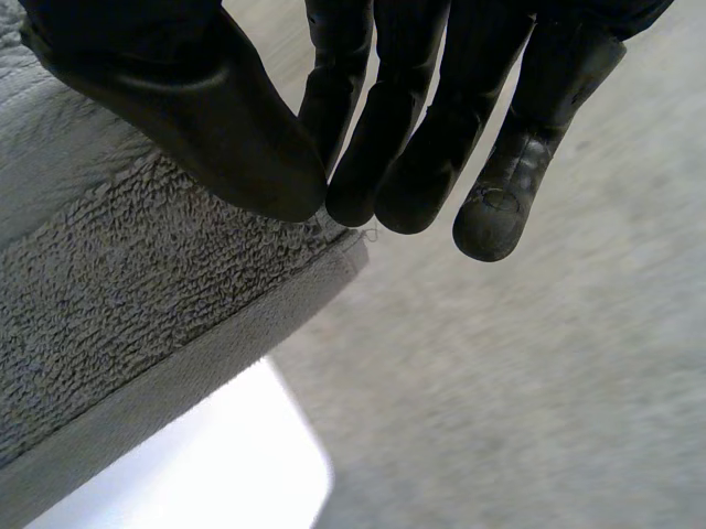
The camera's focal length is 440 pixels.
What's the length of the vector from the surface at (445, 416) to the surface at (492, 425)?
0.074m.
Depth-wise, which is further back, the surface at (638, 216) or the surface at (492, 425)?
The surface at (492, 425).
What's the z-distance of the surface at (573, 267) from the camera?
0.618m.
